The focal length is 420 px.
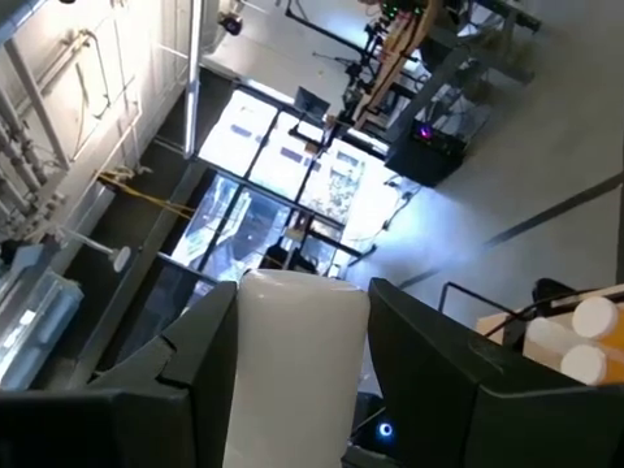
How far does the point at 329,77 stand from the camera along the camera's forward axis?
14.921 ft

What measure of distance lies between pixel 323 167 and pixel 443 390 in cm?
489.5

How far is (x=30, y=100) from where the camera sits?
281.8cm

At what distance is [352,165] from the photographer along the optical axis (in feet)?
16.09

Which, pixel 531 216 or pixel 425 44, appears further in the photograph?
pixel 425 44

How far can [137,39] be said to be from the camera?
12.273 feet

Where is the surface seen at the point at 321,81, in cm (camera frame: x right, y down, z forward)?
(9.4, -163.8, 456.3)

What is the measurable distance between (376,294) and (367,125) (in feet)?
13.01

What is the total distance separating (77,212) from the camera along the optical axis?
4003mm

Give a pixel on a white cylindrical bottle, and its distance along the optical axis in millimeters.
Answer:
(294,377), 97 millimeters

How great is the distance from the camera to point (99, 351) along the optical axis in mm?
4158

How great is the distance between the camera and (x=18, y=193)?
293.0 cm

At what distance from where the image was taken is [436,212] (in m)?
3.56

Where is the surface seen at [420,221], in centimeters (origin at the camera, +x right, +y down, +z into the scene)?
(92.4, -10.8, 376.9)

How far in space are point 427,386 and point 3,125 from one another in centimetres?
337.4

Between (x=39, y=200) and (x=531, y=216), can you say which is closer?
(x=531, y=216)

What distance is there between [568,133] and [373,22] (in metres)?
2.26

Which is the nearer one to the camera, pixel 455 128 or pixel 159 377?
pixel 159 377
